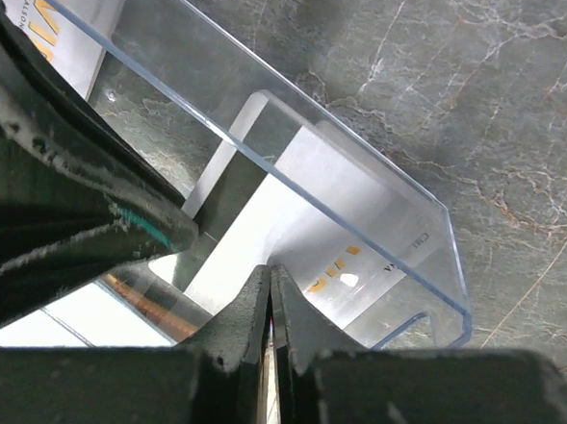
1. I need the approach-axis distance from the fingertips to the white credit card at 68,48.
about 7.1 centimeters
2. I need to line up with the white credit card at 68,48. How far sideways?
left 7.8 centimeters
